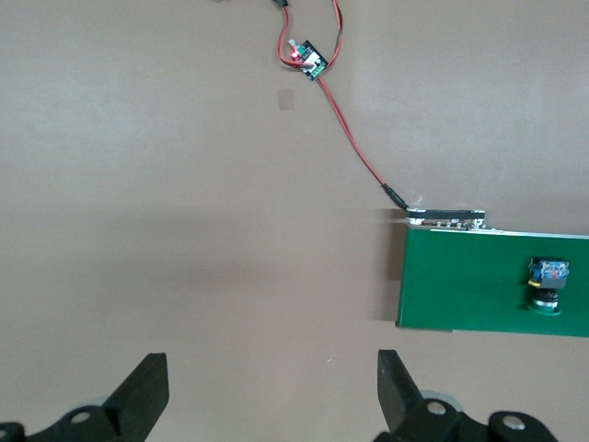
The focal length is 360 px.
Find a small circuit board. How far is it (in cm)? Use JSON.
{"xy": [306, 54], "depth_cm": 52.7}
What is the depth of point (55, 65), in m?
0.549
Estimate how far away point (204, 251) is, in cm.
59.3
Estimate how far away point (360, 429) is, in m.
0.641
